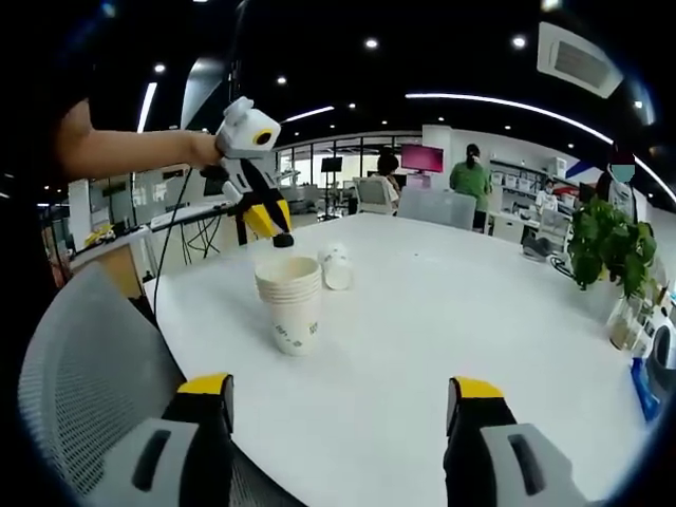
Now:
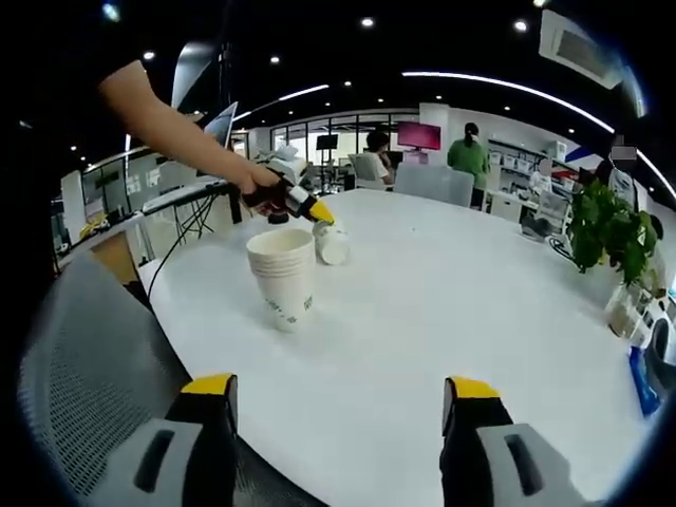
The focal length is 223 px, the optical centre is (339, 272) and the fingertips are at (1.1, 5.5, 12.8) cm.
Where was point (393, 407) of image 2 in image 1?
[393, 425]
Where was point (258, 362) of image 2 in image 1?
[261, 382]
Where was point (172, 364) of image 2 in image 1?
[178, 381]
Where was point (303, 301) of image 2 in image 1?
[309, 326]
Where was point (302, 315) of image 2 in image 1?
[307, 339]
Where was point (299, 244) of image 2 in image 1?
[306, 273]
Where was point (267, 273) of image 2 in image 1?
[274, 299]
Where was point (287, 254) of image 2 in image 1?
[295, 281]
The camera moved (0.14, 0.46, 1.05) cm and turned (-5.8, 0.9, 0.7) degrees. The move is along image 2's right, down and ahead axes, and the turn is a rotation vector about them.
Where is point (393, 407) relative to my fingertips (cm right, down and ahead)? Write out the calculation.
In image 1: (393, 425)
Lens distortion: too large to triangulate
Depth ≈ 17.4 cm
Right of the camera ≈ 5.0 cm
Down from the camera ≈ 12.5 cm
Offset = (right, down, depth) - fingertips = (5.0, 12.5, 17.4) - (1.1, 5.5, 12.8) = (3.9, 7.0, 4.6) cm
Between the fingers? no
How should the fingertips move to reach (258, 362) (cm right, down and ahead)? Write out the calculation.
In image 1: (261, 382)
Lens distortion: too large to triangulate
Depth ≈ 21.9 cm
Right of the camera ≈ -8.9 cm
Down from the camera ≈ 10.0 cm
Offset = (right, down, depth) - fingertips = (-8.9, 10.0, 21.9) - (1.1, 5.5, 12.8) = (-10.0, 4.5, 9.1) cm
Between the fingers? no
